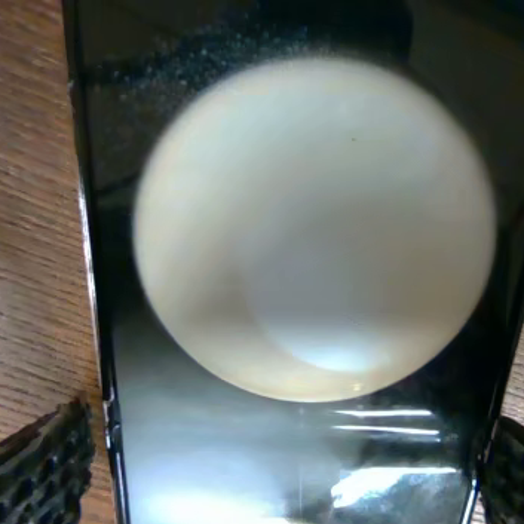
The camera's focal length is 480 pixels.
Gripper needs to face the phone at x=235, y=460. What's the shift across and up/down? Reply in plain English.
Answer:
Needs 10 mm left and 3 mm down to point at the phone.
